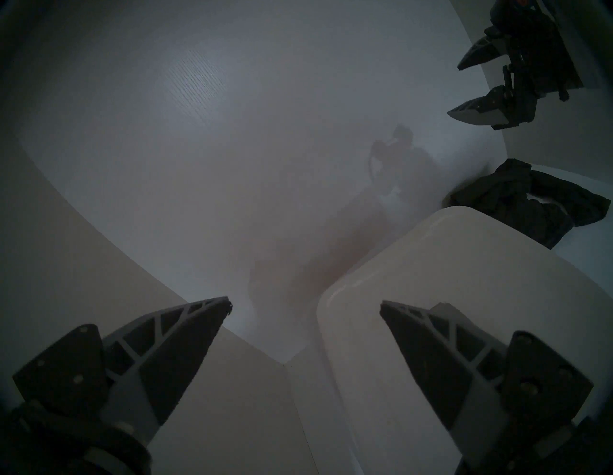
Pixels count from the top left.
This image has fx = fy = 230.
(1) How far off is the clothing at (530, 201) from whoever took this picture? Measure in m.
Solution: 0.454 metres
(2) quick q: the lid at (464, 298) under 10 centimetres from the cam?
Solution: no
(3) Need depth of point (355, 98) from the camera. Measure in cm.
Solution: 45.6 centimetres
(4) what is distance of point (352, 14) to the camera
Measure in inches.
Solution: 15.3 inches
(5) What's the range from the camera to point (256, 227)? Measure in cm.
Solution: 48.8 centimetres
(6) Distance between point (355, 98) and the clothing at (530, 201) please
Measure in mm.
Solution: 466 millimetres
